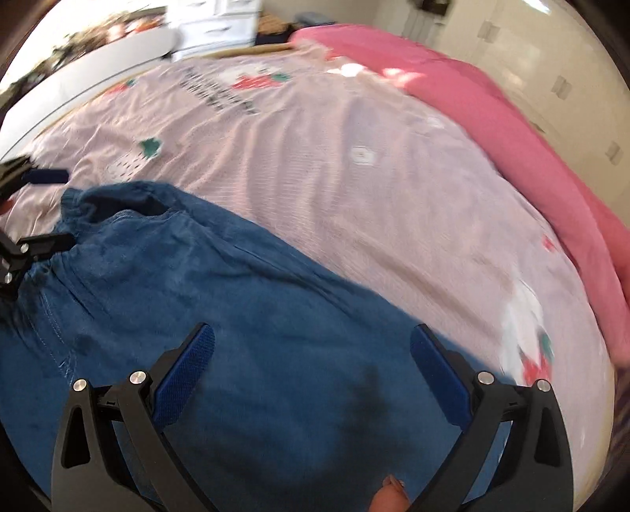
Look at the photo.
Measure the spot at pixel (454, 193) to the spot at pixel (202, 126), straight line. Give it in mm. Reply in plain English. My estimate is 315 mm.
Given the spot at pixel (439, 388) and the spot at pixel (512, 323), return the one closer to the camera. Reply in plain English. Looks like the spot at pixel (439, 388).
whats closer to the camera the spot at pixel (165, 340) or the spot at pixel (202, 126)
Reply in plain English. The spot at pixel (165, 340), it seems.
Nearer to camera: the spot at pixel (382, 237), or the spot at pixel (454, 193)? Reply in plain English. Should be the spot at pixel (382, 237).
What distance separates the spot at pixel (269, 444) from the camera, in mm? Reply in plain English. Maybe 100 mm.
